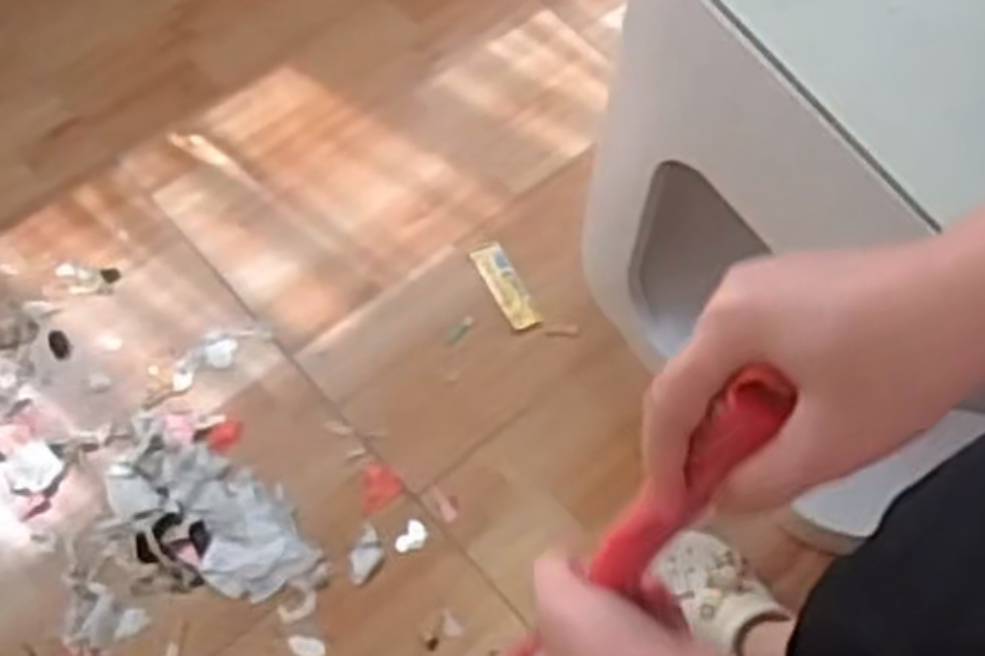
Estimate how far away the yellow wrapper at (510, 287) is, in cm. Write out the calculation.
Endpoints: (482, 245), (530, 330)
True span ≈ 11.6 cm
Apparent span = √((530 − 482)² + (330 − 245)²) = 98 px
Focal length ≈ 1230 px
Depth = focal length × true span ÷ apparent span = 1230 × 11.6 ÷ 98 = 145.6 cm
